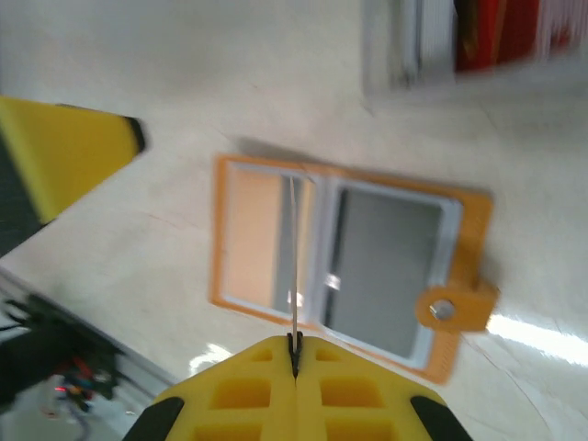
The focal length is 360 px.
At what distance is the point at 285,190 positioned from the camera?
0.732 ft

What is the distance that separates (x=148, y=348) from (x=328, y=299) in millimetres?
227

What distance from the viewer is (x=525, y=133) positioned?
15.5 centimetres

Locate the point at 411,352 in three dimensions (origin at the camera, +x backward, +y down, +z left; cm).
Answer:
(-19.5, 7.1, -6.6)

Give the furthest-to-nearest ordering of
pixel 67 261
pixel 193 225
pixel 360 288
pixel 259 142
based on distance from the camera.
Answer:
pixel 67 261, pixel 193 225, pixel 259 142, pixel 360 288

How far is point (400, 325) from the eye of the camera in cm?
19.6

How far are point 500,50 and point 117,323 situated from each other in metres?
0.40

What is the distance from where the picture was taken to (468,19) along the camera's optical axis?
121mm

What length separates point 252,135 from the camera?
0.23 meters

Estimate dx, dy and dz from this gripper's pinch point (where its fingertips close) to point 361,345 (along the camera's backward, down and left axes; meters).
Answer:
(-0.117, 0.037, -0.040)

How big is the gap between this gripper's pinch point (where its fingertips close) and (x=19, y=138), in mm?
92

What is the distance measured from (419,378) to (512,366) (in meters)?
0.05

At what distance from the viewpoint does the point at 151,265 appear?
0.33 metres

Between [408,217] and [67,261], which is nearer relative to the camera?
[408,217]

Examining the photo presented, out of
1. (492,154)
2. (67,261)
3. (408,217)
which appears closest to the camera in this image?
(492,154)

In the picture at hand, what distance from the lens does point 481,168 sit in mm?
166

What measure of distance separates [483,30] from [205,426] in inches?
5.31

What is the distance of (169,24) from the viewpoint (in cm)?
25.6

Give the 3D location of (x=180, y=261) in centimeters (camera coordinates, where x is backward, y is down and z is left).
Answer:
(-30.1, 3.3, 9.1)

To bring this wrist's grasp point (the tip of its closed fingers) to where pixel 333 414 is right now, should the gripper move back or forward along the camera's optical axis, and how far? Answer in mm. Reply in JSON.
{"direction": "back", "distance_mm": 34}

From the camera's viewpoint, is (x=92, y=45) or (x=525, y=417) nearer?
(x=525, y=417)

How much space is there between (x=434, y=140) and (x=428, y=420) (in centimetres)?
14.7

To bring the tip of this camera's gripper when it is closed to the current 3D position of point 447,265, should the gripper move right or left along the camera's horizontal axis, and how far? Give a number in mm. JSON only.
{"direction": "right", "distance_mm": 78}

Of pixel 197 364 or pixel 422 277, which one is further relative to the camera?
pixel 197 364

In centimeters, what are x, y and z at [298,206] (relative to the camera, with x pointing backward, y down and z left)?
(-22.0, -0.9, -0.5)

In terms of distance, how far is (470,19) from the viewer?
0.12m

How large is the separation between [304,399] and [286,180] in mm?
169
